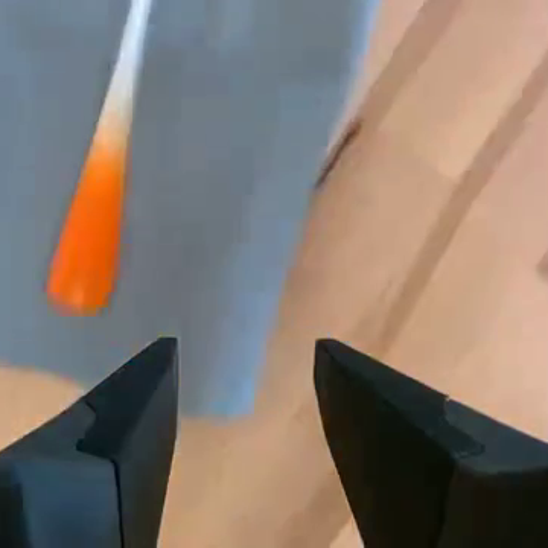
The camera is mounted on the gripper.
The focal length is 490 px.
(1) Robot: what's my move to the orange-handled knife at 89,250 in my own frame, on all axes?
(a) right by 2.0 inches, up by 0.3 inches and forward by 2.3 inches
(b) left by 2.0 inches, up by 0.3 inches and forward by 2.3 inches
Solution: (b)
